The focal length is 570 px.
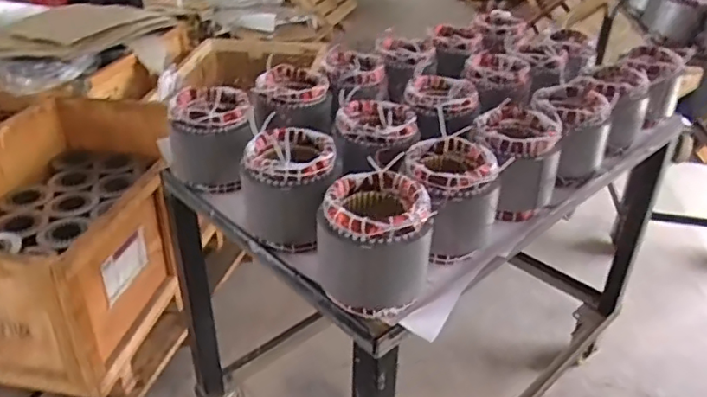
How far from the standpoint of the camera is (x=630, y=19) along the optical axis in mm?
2483

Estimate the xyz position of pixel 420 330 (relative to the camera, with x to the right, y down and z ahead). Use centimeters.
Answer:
(9.2, 18.2, 78.3)

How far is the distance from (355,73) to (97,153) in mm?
1286

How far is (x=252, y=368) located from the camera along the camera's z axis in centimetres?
155.6

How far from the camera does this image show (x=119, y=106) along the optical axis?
2092 millimetres

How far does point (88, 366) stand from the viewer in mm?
1405

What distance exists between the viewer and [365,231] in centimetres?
72.2

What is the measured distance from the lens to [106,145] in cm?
211.6

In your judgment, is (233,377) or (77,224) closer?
(233,377)

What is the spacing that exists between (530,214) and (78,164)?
5.422 ft

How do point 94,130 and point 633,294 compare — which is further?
point 633,294

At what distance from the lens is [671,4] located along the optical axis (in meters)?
2.057

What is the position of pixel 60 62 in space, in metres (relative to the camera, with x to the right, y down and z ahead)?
(-1.132, -0.525, 2.223)

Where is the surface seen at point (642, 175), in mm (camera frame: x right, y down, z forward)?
(758, -61, 1473)

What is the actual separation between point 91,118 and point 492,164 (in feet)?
5.632

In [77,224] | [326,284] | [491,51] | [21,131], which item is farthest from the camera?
[21,131]

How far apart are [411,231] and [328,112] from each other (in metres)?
0.504

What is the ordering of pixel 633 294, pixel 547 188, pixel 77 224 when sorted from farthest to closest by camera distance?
pixel 633 294 > pixel 77 224 > pixel 547 188

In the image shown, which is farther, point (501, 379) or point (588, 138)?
point (501, 379)

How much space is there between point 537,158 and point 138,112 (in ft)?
5.291

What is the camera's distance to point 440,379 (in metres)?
1.885

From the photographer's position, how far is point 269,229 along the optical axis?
900 mm

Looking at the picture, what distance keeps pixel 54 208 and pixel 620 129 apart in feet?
5.439
